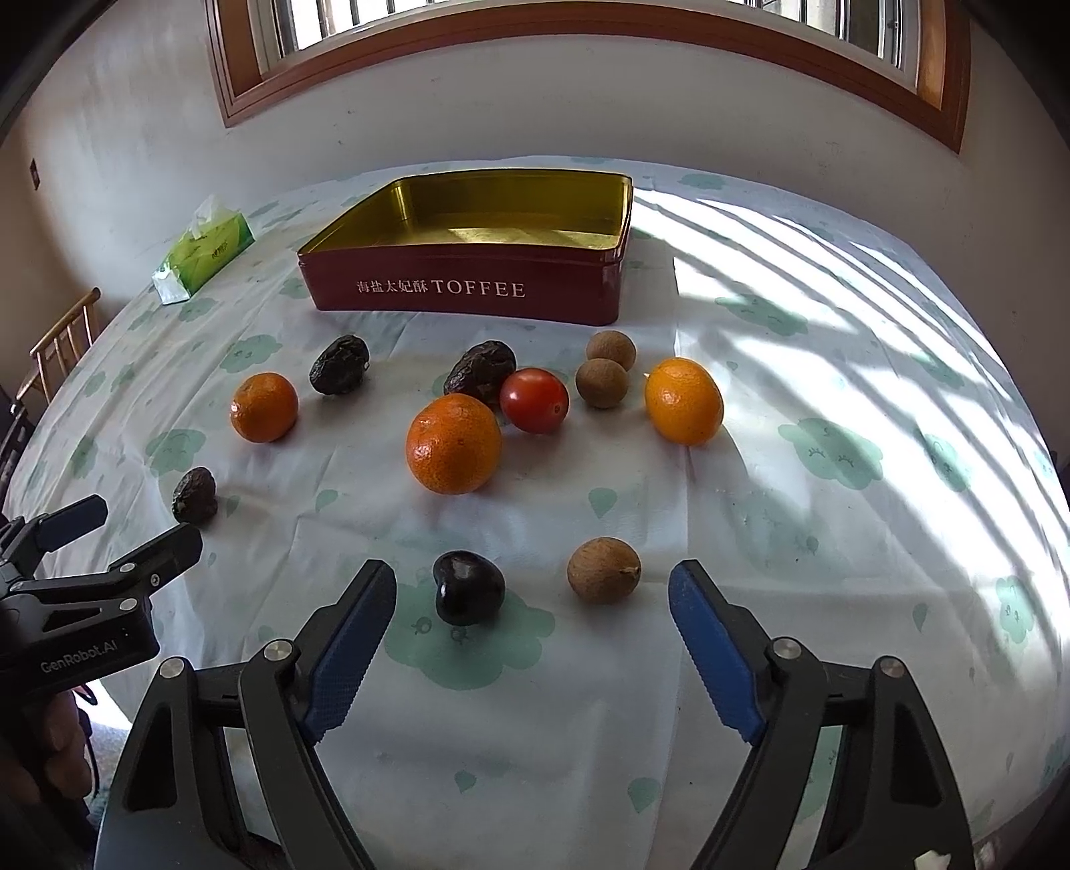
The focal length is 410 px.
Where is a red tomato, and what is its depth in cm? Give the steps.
Position in the image: (533, 397)
Endpoints: (501, 389), (567, 411)
Span in the image = √((567 − 501)² + (411 − 389)²) = 70 px
Real span ≈ 3.0 cm
Distance from the camera = focal length × real span / span in the image = 410 × 3.0 / 70 = 17.6 cm
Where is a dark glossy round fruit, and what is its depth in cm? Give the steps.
Position in the image: (469, 596)
Endpoints: (436, 590), (504, 584)
Span in the image = √((504 − 436)² + (590 − 584)²) = 68 px
Real span ≈ 2.3 cm
Distance from the camera = focal length × real span / span in the image = 410 × 2.3 / 68 = 13.9 cm
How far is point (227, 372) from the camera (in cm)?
24.8
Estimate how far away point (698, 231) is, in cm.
33.0
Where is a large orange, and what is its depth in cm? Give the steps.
Position in the image: (455, 439)
Endpoints: (453, 393), (453, 494)
Span in the image = 494 − 393 = 101 px
Real span ≈ 4.0 cm
Distance from the camera = focal length × real span / span in the image = 410 × 4.0 / 101 = 16.2 cm
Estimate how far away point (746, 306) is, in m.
0.253
